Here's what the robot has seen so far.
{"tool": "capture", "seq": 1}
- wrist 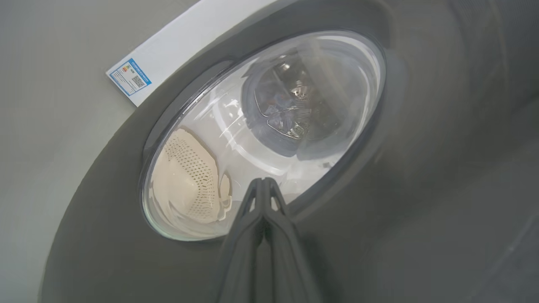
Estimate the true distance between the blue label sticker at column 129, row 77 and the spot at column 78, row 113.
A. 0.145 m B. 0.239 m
A
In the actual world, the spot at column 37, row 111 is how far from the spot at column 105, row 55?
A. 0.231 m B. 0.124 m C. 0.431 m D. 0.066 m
A
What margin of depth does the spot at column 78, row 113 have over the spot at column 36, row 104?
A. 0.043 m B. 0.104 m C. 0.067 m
C
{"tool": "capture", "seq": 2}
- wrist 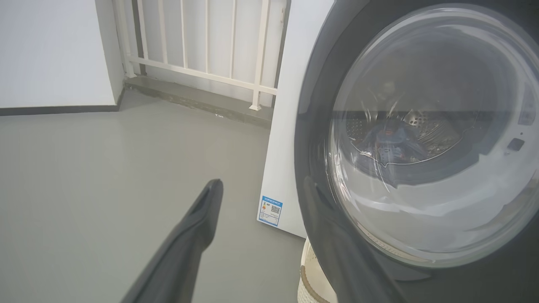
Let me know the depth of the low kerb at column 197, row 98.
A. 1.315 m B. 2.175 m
A
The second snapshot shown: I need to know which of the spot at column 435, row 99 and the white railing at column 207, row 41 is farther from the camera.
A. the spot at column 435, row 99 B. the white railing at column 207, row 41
B
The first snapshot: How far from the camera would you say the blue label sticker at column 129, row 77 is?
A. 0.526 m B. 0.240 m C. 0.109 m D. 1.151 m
A
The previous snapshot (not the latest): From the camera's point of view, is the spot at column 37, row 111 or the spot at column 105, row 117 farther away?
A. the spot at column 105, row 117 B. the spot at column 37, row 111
A
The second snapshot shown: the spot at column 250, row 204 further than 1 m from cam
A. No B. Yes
A
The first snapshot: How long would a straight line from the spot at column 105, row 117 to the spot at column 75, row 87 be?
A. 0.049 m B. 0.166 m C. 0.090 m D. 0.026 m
C
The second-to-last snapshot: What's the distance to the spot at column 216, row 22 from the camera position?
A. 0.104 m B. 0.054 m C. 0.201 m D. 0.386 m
D
